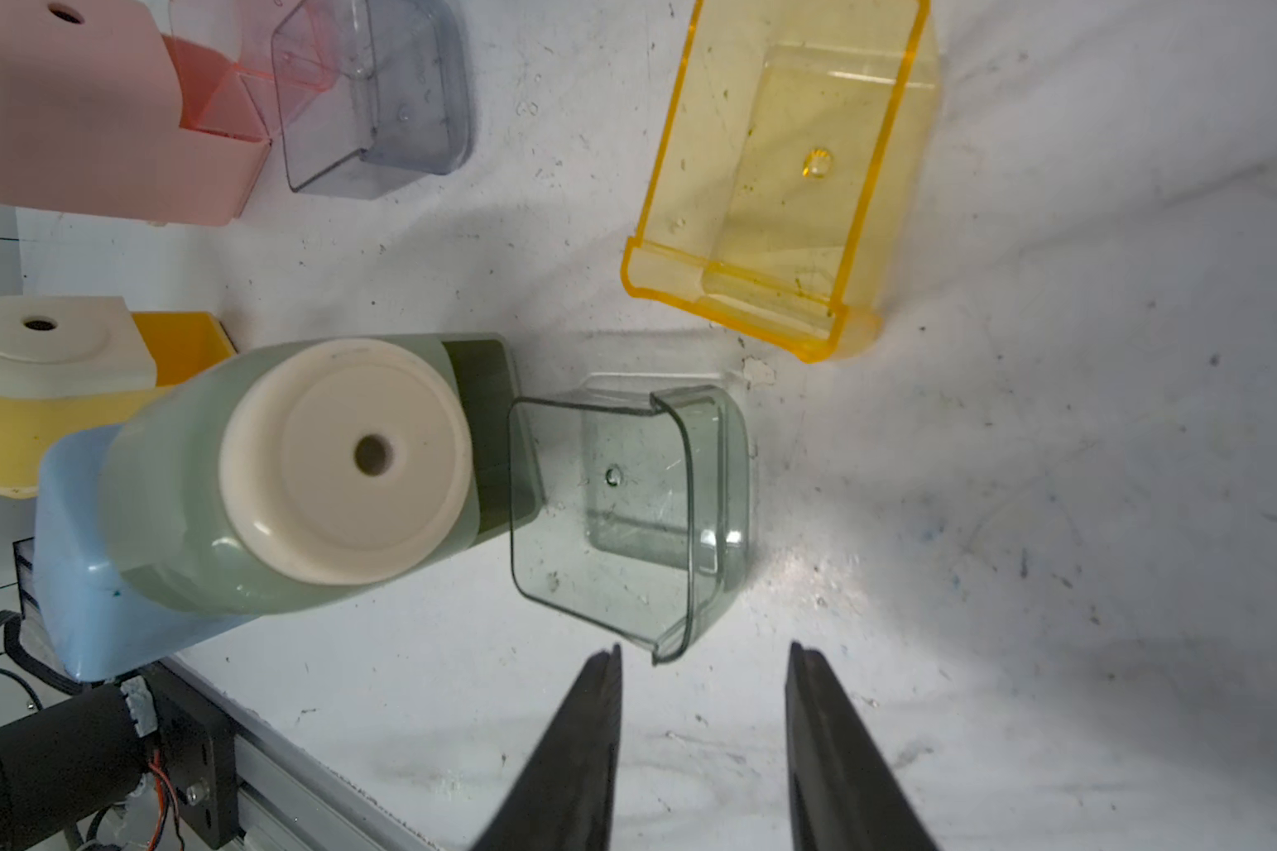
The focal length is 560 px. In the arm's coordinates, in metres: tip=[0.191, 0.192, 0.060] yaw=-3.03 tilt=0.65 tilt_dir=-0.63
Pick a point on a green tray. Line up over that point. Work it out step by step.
Green tray: pixel (629, 504)
Where the gripper would land: (805, 576)
Error right in the picture ≈ -0.052 m
Error up in the picture ≈ 0.010 m
Picture right, in the arm's axes = (cos(yaw), sin(yaw)) = (cos(-3.03), sin(-3.03)) = (-0.994, -0.111)
Picture up, in the arm's axes = (-sin(yaw), cos(yaw)) = (0.111, -0.994)
Move = error right * picture right + error up * picture up = -0.052 * (-0.994, -0.111) + 0.010 * (0.111, -0.994) = (0.053, -0.004) m
New position = tip + move = (0.191, 0.192) + (0.053, -0.004) = (0.244, 0.188) m
Distance to move = sqrt(0.053^2 + (-0.004)^2) = 0.053 m
Lined up to begin with (within 0.02 m)? 0.053 >= 0.02, so no
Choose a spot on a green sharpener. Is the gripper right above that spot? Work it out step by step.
Green sharpener: pixel (301, 470)
Where the gripper would land: (805, 576)
Error right in the picture ≈ -0.077 m
Error up in the picture ≈ 0.030 m
Picture right, in the arm's axes = (cos(yaw), sin(yaw)) = (cos(-3.03), sin(-3.03)) = (-0.994, -0.111)
Picture up, in the arm's axes = (-sin(yaw), cos(yaw)) = (0.111, -0.994)
Move = error right * picture right + error up * picture up = -0.077 * (-0.994, -0.111) + 0.030 * (0.111, -0.994) = (0.080, -0.021) m
New position = tip + move = (0.191, 0.192) + (0.080, -0.021) = (0.271, 0.171) m
Distance to move = sqrt(0.080^2 + (-0.021)^2) = 0.083 m
Lined up (within 0.02 m)? 0.083 >= 0.02, so no
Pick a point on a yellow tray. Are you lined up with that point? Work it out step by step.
Yellow tray: pixel (782, 159)
Where the gripper would land: (805, 576)
Error right in the picture ≈ -0.006 m
Error up in the picture ≈ 0.094 m
Picture right, in the arm's axes = (cos(yaw), sin(yaw)) = (cos(-3.03), sin(-3.03)) = (-0.994, -0.111)
Picture up, in the arm's axes = (-sin(yaw), cos(yaw)) = (0.111, -0.994)
Move = error right * picture right + error up * picture up = -0.006 * (-0.994, -0.111) + 0.094 * (0.111, -0.994) = (0.016, -0.093) m
New position = tip + move = (0.191, 0.192) + (0.016, -0.093) = (0.207, 0.099) m
Distance to move = sqrt(0.016^2 + (-0.093)^2) = 0.094 m
Lined up (within 0.02 m)? 0.094 >= 0.02, so no
